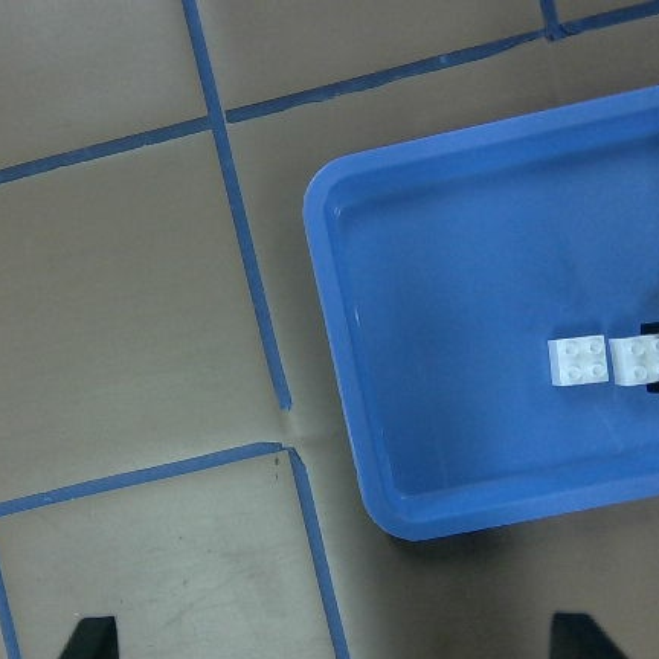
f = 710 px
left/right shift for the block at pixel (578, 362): Right 19 cm
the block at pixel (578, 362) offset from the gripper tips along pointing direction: 32 cm
